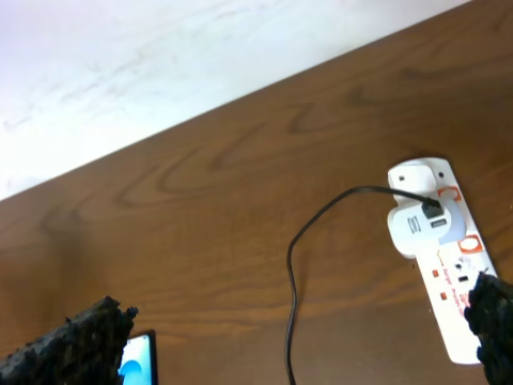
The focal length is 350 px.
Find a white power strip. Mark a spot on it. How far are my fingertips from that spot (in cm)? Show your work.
Where the fingertips would meet: pixel (282, 318), depth ≈ 9.5 cm
White power strip: pixel (439, 240), depth ≈ 32.4 cm
Ahead = object depth − fingertip depth = 32.4 − 9.5 = 22.9 cm
Right of the fingertips ≈ 14.7 cm
Down from the fingertips ≈ 1.1 cm
Distance = √(ahead² + right² + down²) = √(22.9² + 14.7² + 1.1²) = 27.2 cm
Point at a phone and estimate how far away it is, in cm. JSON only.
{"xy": [135, 363], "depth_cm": 46.5}
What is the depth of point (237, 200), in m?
0.498
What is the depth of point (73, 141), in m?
0.597
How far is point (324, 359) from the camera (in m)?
0.379
